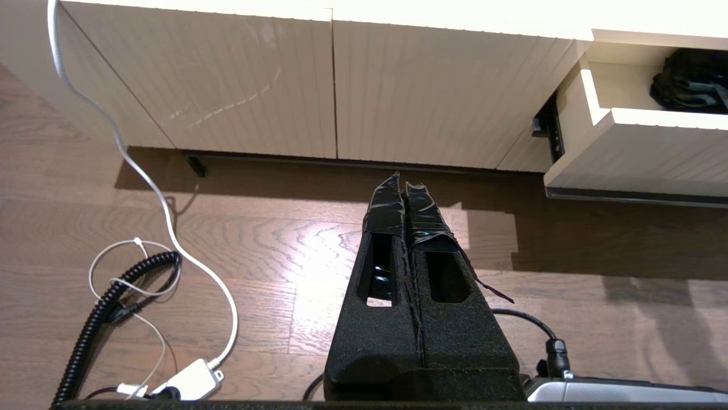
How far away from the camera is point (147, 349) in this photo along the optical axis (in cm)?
70.8

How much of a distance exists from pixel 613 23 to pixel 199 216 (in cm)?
78.0

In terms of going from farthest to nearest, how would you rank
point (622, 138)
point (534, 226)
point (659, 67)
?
point (534, 226)
point (659, 67)
point (622, 138)

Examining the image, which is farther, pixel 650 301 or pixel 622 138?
pixel 650 301

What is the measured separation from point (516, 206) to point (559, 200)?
102mm

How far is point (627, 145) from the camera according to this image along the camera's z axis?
42.8 cm

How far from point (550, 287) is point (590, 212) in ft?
0.675

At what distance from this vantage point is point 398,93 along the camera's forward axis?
1.752 ft

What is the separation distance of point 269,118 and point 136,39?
8.00 inches

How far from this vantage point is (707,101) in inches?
20.83

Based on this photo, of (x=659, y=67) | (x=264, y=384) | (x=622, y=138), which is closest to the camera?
(x=622, y=138)

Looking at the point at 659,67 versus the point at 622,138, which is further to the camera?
the point at 659,67

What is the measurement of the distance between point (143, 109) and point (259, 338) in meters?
0.452

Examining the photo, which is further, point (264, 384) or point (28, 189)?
point (28, 189)

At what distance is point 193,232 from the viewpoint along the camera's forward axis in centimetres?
78.9

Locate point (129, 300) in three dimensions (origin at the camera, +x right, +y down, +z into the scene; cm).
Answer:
(-46.7, 17.9, 73.4)

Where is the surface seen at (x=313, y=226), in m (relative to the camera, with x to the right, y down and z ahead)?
(-0.111, 0.034, 0.804)

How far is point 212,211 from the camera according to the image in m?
0.807

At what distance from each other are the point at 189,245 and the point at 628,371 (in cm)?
90.3

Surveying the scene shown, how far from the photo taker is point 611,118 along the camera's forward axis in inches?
15.48

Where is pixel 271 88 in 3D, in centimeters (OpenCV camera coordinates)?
(-13.5, -17.4, 53.4)

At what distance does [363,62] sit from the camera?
0.479m

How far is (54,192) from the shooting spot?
81.3 centimetres
